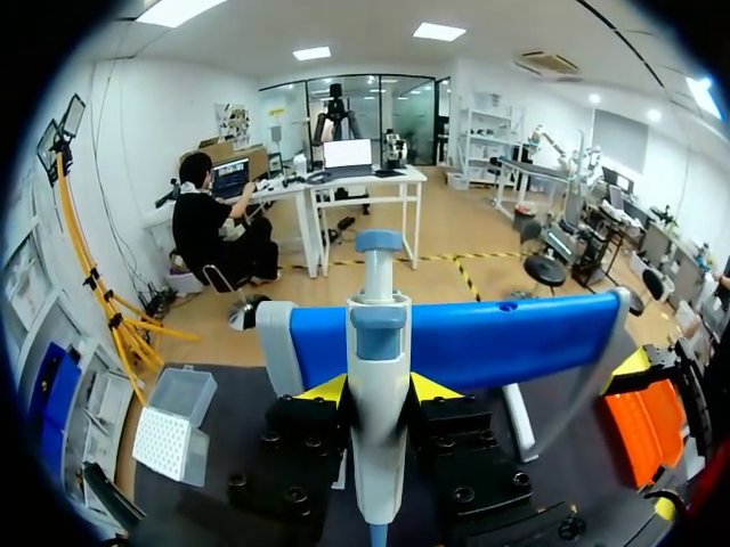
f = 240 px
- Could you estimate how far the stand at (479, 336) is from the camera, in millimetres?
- 136 millimetres
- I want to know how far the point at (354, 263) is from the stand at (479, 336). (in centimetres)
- 192.5 centimetres
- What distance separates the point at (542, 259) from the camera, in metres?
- 1.378 metres
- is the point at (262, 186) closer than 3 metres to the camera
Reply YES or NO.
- YES
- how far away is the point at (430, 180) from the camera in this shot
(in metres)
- 4.011 metres
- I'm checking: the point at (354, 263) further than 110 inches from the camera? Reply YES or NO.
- NO
